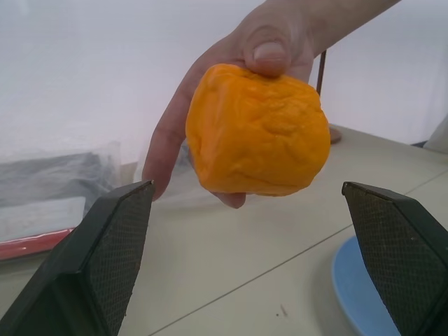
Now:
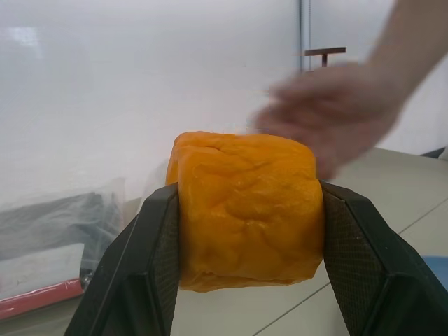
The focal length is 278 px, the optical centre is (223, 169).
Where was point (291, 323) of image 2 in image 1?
[277, 276]
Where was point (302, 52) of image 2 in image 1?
hidden
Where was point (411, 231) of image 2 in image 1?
hidden
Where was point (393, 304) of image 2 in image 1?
on the gripper
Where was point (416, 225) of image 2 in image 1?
hidden
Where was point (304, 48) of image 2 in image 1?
hidden
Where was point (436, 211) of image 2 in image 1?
[415, 191]
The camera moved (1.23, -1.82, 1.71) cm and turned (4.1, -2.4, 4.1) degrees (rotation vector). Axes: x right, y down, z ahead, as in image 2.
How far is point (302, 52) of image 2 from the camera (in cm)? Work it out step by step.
Same point in image 1: hidden, so can't triangulate
Depth by eye ≈ 79.3 cm
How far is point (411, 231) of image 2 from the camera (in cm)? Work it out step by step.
Same point in image 1: hidden, so can't triangulate
Depth by eye ≈ 37.1 cm
